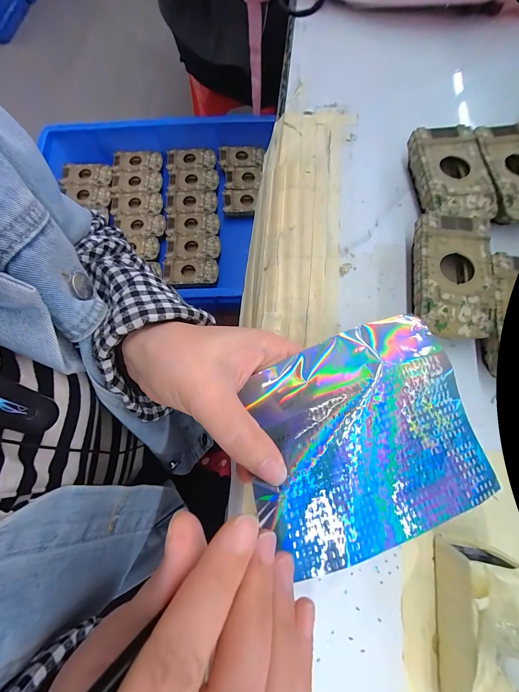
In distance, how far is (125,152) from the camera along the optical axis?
0.549 m

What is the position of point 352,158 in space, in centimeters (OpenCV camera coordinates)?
(9.1, -18.4, 26.3)

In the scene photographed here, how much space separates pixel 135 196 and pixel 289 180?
1.359ft

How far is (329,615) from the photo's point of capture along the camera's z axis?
6.30 inches

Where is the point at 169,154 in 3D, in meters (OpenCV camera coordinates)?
(-0.182, -0.386, 0.540)

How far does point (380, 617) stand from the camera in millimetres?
159

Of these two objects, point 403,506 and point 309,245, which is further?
point 309,245

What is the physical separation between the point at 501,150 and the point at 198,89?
911 millimetres

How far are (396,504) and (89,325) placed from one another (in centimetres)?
19.3

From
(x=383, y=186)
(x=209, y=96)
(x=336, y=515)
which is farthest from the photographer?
(x=209, y=96)

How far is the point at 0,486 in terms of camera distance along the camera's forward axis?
13.6cm

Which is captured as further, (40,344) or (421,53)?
(421,53)

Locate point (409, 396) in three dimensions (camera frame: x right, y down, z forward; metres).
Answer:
(0.079, 0.027, 0.142)

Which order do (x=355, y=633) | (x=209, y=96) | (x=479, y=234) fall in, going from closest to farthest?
(x=355, y=633)
(x=479, y=234)
(x=209, y=96)

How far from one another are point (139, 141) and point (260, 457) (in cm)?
67.9

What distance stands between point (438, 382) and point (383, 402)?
3.5 centimetres

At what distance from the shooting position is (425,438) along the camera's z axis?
13.8 cm

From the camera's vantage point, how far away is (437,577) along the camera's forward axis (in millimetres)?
161

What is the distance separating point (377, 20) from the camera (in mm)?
320

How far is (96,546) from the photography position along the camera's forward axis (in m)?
0.186

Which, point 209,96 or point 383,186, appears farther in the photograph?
point 209,96

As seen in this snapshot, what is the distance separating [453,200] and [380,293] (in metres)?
0.092

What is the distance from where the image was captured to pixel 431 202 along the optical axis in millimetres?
220
